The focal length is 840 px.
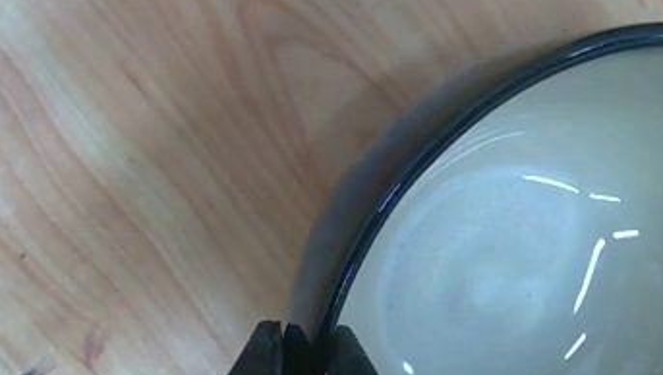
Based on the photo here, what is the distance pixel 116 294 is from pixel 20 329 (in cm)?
2.2

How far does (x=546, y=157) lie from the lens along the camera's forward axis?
0.178 m

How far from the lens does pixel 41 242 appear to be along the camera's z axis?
180mm

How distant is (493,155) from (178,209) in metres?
0.070

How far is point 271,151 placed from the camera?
0.626ft

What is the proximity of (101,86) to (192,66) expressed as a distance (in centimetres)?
2.0

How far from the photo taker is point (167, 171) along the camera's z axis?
185mm

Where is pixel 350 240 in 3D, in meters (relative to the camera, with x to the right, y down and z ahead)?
(0.003, 0.008, 0.123)

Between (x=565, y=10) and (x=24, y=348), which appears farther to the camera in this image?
(x=565, y=10)

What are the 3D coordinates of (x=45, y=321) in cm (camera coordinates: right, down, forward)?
(-6.4, 3.0, 18.2)

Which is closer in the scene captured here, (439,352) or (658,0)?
(439,352)

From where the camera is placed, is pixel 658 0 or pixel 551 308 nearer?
pixel 551 308

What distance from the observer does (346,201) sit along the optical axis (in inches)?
5.09

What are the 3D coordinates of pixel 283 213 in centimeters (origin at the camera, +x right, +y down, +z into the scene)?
(-1.1, 0.6, 19.4)

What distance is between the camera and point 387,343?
0.184 meters

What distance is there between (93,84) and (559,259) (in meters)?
0.108

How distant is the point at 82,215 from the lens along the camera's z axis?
18.1 centimetres

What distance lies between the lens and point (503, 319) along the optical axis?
18.8cm

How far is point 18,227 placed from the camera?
178 millimetres

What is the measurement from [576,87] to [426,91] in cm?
4.3

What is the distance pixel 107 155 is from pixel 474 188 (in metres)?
0.080
